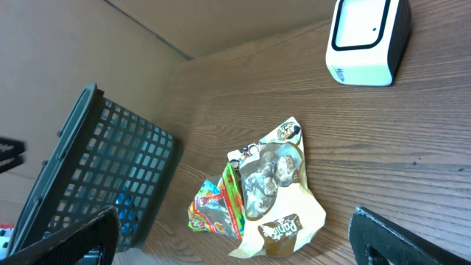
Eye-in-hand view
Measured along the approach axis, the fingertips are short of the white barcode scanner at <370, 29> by 10.8 inches.
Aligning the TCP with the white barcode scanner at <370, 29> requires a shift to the right.
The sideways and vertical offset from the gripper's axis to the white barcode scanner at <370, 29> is 7.1 inches right and 2.5 inches up.
